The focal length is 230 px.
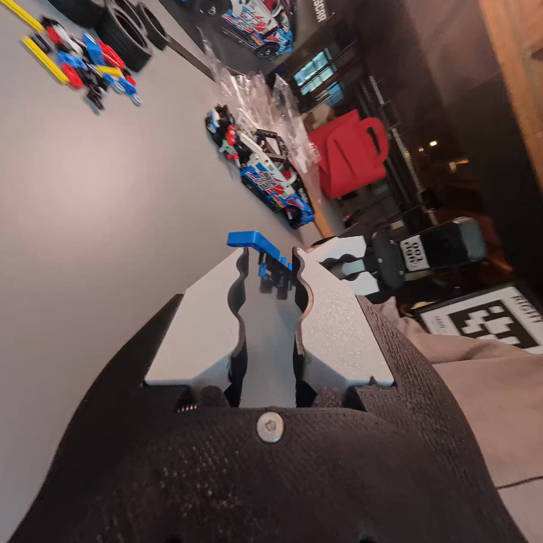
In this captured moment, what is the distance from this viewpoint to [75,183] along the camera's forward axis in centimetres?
12.9

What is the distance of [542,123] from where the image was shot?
2795mm

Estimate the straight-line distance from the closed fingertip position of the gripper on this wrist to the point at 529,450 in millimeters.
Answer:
328

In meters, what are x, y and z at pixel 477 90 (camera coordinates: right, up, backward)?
(2.673, 2.343, -2.956)

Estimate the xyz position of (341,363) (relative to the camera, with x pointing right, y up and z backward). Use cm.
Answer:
(2.1, -2.7, -6.8)

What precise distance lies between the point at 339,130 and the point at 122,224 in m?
1.010

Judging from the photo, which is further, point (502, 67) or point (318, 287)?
point (502, 67)

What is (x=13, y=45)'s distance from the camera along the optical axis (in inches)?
5.19

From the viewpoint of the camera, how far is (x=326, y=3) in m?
0.475

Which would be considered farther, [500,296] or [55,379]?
[500,296]

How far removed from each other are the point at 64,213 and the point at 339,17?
562.9 centimetres

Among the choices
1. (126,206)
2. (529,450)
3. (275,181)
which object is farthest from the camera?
(275,181)

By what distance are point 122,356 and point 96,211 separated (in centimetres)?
10.4

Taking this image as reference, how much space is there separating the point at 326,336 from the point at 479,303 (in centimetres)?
92.7

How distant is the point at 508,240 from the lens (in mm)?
3419

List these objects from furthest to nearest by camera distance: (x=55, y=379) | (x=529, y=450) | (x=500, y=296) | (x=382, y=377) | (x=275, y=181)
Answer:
1. (x=500, y=296)
2. (x=275, y=181)
3. (x=529, y=450)
4. (x=55, y=379)
5. (x=382, y=377)

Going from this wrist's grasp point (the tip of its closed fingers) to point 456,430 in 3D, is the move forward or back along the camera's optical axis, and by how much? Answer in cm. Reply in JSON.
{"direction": "back", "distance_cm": 9.9}

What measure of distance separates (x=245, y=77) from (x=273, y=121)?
0.312 feet

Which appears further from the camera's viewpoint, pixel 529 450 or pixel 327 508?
pixel 529 450

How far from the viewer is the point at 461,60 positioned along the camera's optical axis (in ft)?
9.668

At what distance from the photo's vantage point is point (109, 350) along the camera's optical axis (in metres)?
0.109

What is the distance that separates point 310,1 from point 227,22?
17.8 centimetres

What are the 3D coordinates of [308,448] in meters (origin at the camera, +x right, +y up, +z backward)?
(0.008, -0.036, -0.047)

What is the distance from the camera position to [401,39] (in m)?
3.351

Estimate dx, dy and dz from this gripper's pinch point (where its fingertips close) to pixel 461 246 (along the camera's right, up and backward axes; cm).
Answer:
(18.2, 1.0, -6.5)

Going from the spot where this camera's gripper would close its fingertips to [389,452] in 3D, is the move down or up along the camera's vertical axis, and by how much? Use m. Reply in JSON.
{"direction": "down", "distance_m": 0.051}

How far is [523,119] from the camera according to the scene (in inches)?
111.20
